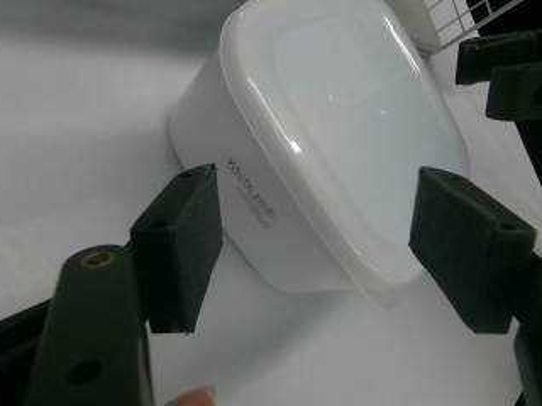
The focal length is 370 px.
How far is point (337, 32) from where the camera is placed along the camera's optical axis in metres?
0.14

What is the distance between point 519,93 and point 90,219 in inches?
6.81

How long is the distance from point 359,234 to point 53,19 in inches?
5.51

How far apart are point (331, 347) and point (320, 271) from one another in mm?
66

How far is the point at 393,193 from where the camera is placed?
0.13 m

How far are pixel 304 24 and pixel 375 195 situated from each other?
0.07 m

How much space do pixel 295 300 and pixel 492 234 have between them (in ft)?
0.37

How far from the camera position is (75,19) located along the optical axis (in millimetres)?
149

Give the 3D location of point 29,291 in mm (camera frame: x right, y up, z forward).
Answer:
(-72, -27, 113)

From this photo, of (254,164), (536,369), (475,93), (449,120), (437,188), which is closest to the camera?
(536,369)

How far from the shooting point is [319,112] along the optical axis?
0.390 ft

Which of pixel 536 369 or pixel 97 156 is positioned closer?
pixel 536 369

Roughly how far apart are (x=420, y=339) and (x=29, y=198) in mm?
215

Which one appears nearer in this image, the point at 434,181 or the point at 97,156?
the point at 434,181

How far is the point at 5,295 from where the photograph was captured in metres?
0.11

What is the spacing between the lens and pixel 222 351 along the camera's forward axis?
0.14m

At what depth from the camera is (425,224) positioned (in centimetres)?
10.0

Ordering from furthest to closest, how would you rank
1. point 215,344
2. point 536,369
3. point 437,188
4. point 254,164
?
point 215,344 → point 254,164 → point 437,188 → point 536,369

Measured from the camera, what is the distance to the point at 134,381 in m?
0.05

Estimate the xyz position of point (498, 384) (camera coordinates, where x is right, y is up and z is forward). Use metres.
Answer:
(0.170, -0.136, 0.262)

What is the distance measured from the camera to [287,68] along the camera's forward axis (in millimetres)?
115

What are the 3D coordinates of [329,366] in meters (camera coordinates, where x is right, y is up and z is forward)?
(0.028, -0.077, 0.172)

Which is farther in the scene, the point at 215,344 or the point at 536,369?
the point at 215,344
